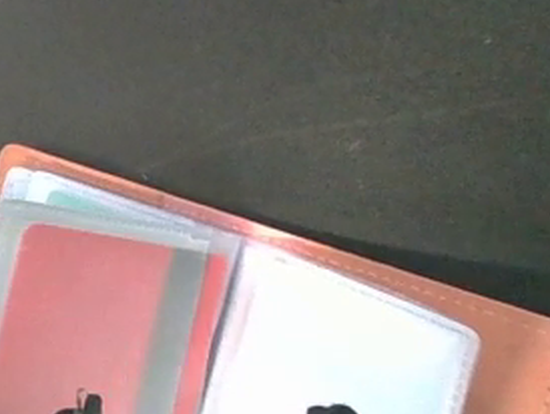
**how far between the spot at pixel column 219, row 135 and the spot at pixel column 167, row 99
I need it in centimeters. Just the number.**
2.0

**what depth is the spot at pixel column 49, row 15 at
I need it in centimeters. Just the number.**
22.8

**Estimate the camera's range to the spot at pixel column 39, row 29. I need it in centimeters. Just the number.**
22.9

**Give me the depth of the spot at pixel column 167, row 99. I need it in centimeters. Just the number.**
20.4

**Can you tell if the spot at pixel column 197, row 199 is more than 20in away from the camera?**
Nope

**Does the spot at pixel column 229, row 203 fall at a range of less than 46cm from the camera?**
Yep

